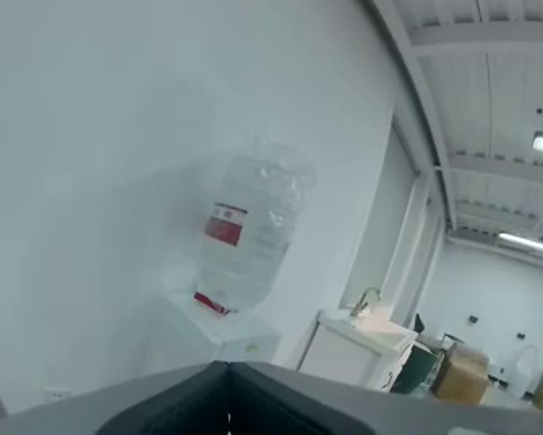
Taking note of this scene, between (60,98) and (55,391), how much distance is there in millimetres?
884

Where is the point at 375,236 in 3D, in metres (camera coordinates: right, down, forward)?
(0.974, 0.162, 2.262)

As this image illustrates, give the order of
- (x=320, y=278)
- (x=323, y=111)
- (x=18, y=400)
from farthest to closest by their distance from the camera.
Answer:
(x=320, y=278) > (x=323, y=111) > (x=18, y=400)

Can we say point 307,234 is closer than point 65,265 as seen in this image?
No

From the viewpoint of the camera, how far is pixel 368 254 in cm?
221.5

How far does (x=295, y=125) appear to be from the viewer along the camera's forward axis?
1.041 meters

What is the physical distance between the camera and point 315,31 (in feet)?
3.493

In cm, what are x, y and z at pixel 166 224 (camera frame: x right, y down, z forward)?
(-32.0, 1.9, 70.0)

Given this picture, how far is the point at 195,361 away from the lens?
541mm

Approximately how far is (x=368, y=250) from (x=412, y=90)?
155.3 cm

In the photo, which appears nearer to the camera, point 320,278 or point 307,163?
point 307,163

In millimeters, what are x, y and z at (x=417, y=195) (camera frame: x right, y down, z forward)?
(1911, -309, 3079)

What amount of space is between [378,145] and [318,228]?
86.3 centimetres

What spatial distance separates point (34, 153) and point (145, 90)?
0.342 metres

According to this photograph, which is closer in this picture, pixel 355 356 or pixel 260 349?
pixel 260 349

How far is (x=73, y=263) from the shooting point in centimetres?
51.7

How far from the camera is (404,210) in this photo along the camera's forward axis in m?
2.932

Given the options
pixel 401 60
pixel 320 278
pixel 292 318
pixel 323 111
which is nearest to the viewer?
pixel 323 111

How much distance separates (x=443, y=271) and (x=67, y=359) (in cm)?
572.0

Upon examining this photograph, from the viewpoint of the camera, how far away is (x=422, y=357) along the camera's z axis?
2036 millimetres

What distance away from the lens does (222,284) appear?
24.94 inches

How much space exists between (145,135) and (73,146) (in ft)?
0.646

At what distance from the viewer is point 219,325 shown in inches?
23.75
